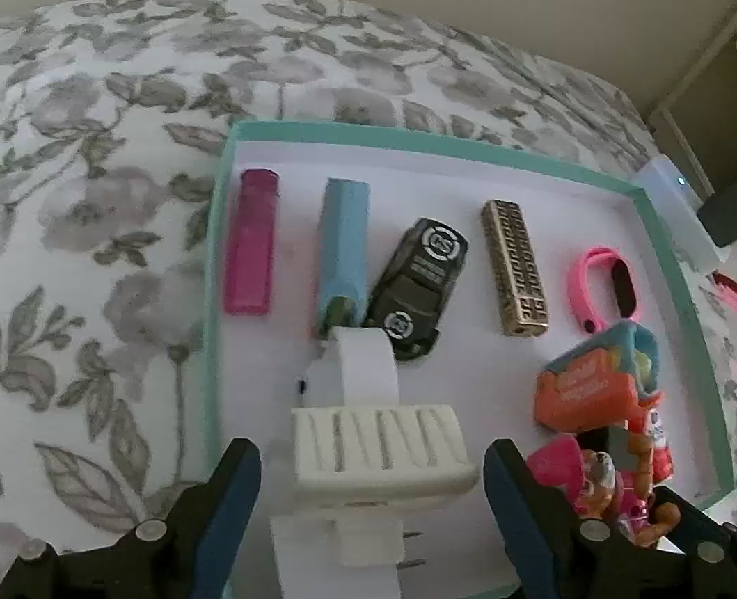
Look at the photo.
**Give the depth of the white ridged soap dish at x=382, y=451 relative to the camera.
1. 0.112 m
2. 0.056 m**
1.

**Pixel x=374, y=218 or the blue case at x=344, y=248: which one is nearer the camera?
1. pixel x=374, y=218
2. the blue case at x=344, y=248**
2.

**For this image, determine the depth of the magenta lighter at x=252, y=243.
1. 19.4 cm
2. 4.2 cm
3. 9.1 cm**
1.

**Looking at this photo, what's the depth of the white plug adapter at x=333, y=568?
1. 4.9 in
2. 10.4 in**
1.

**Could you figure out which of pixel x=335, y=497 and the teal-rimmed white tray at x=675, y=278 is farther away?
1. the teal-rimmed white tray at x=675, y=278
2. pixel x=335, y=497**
1.

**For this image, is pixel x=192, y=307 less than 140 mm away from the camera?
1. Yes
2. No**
2.

